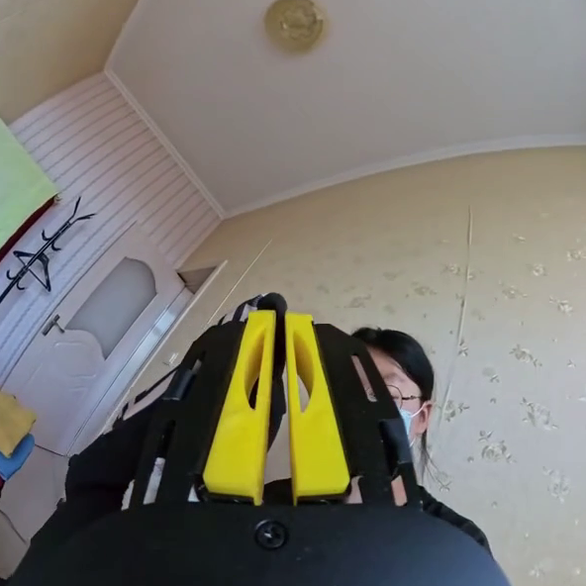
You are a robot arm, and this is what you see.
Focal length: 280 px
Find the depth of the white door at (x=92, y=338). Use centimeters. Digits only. 200.6
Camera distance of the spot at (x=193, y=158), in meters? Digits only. 2.727
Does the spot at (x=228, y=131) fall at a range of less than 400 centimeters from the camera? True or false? true
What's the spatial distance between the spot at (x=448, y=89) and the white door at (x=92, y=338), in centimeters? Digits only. 310.4
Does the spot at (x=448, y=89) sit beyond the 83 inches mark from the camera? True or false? false
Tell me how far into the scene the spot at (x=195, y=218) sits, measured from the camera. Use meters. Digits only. 2.936
